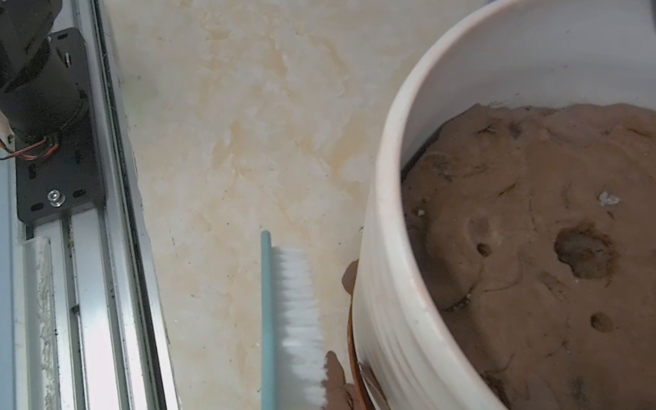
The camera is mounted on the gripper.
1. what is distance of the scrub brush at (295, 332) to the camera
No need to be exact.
4 inches.
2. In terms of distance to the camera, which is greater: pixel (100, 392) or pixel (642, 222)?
Pixel (100, 392).
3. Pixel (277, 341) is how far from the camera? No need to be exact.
4 inches.
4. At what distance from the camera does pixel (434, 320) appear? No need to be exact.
5 inches.
